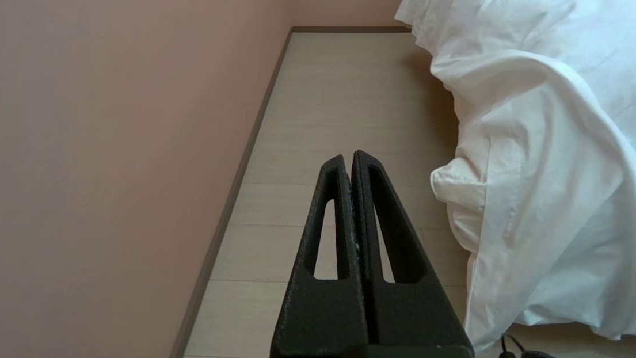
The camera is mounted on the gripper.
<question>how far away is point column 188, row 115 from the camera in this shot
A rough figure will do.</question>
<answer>about 82 cm</answer>
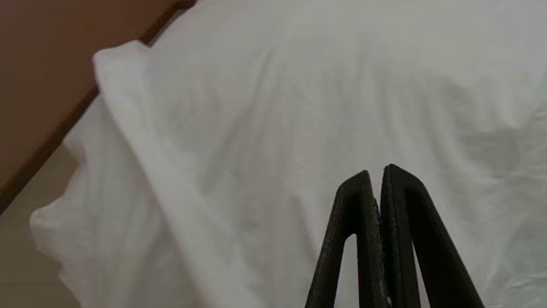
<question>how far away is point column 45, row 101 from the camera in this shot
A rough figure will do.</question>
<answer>about 165 cm</answer>
